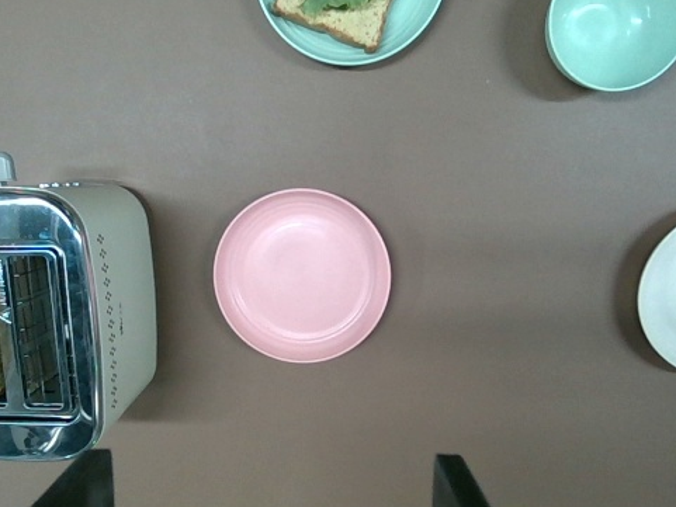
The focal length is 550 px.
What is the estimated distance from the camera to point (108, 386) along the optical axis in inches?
19.38

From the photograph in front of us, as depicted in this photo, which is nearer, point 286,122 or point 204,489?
point 286,122

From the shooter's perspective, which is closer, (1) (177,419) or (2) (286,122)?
(2) (286,122)

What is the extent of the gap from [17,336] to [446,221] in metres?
0.450

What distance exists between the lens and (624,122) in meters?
0.607

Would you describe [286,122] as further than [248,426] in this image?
No

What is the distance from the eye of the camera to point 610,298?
63.5 cm

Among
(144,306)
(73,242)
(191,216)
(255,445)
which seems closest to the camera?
(73,242)

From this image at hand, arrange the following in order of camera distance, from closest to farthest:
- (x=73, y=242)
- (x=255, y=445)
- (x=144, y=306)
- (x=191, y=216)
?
1. (x=73, y=242)
2. (x=144, y=306)
3. (x=191, y=216)
4. (x=255, y=445)

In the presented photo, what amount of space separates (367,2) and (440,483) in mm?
531

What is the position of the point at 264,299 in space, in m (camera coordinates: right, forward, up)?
(-0.086, 0.632, -0.054)

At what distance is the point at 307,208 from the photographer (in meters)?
0.618

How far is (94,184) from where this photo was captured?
566mm

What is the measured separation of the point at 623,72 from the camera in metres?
0.574

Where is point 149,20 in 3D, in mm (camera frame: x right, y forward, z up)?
(-205, 590, 253)

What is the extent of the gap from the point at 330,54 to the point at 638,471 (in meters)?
0.610

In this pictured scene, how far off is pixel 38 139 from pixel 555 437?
70.3cm

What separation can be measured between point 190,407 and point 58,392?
20.1cm

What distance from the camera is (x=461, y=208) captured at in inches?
24.48

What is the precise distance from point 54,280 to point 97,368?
0.088 m

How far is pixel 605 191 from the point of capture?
61.8cm

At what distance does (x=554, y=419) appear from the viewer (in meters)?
0.657

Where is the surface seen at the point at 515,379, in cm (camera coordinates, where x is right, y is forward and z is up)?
(20.9, 65.1, -15.0)
